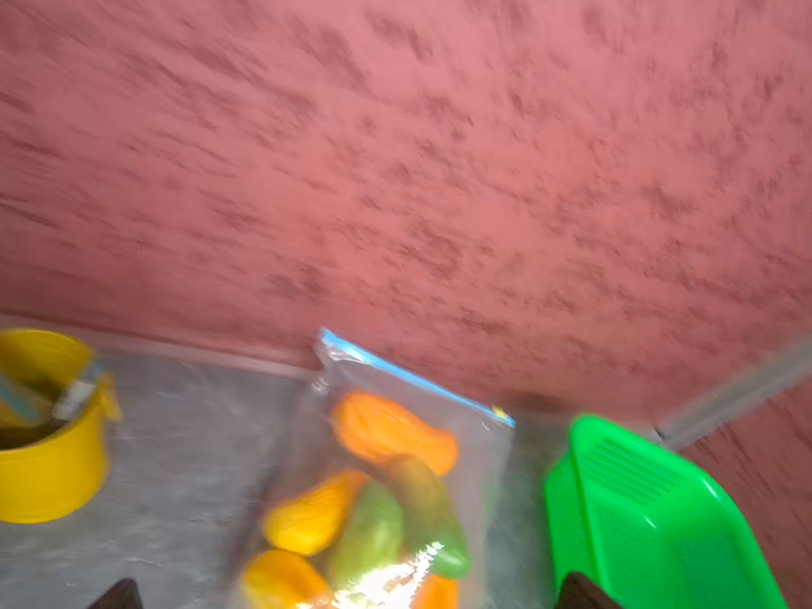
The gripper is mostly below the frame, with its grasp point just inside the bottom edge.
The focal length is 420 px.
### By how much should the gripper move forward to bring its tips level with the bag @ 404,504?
22.6 centimetres.

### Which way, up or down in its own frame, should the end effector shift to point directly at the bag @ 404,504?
Down.

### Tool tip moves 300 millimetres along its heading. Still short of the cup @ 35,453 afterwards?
No.

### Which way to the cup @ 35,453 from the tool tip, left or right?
Left.

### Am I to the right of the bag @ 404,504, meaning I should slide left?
No.

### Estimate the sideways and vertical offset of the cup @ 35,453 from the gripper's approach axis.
Left: 20.1 centimetres / down: 8.4 centimetres.

